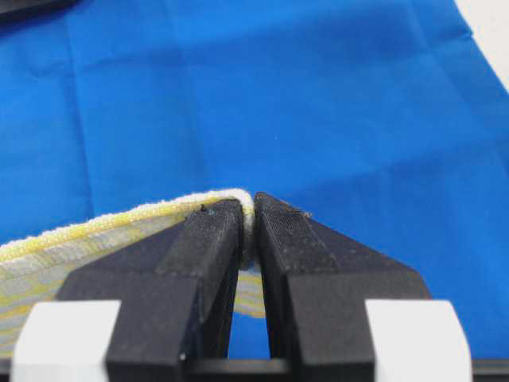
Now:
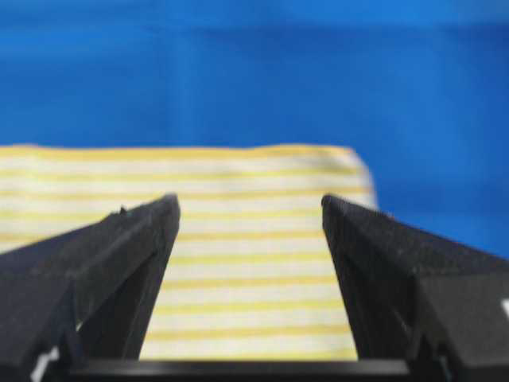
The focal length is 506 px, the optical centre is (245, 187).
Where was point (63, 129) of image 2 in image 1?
out of view
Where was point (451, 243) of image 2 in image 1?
on the gripper
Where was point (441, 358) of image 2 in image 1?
on the gripper
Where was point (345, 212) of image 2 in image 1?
on the gripper
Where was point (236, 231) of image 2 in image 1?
out of view
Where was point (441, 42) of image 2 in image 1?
[392, 181]
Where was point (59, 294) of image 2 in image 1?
on the gripper
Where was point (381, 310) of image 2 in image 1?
on the gripper
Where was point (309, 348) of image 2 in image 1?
out of view
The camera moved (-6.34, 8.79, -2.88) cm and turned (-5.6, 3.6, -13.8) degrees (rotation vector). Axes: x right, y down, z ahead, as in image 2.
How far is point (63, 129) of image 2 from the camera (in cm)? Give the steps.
Match in image 1: out of view, so can't triangulate
Depth ≈ 30.7 cm
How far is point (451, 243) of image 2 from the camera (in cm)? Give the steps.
Match in image 1: it moves with the camera, so can't triangulate
Depth ≈ 11.3 cm
